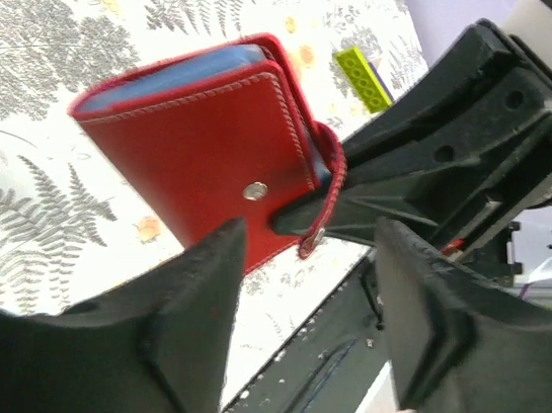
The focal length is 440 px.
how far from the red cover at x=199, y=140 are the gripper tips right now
5.0 cm

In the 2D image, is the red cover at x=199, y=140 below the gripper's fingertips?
no

